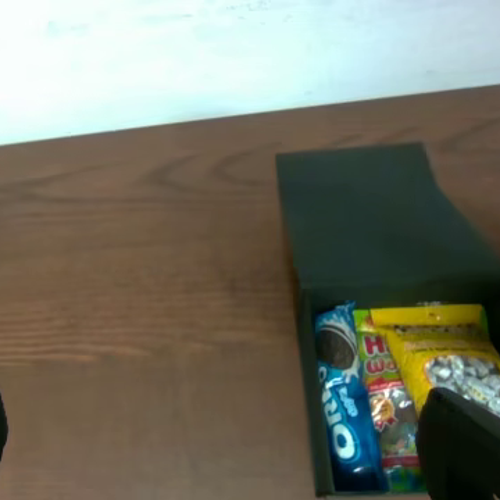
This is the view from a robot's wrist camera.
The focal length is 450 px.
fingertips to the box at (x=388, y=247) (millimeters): 428
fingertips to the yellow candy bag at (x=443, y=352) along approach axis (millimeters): 266
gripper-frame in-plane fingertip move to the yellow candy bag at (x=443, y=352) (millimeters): 222 right and 198 down
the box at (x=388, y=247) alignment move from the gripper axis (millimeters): 191 right and 135 down
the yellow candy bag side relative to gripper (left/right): right
